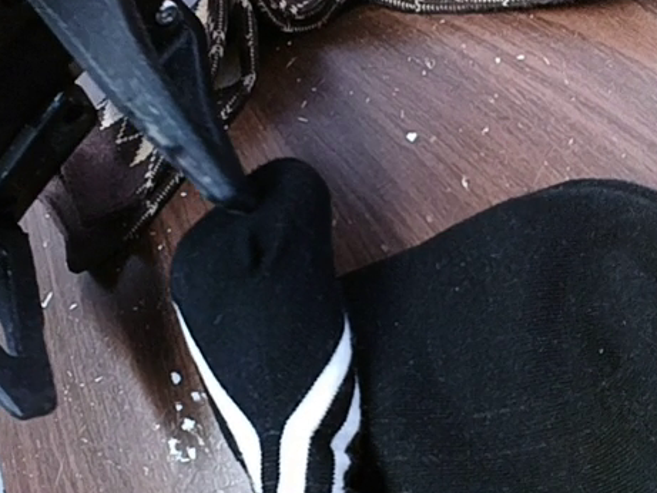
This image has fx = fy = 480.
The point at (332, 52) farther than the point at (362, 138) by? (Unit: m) 0.022 meters
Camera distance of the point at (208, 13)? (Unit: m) 0.157 meters
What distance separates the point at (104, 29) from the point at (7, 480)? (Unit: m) 0.171 meters
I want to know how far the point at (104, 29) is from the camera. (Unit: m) 0.079 meters
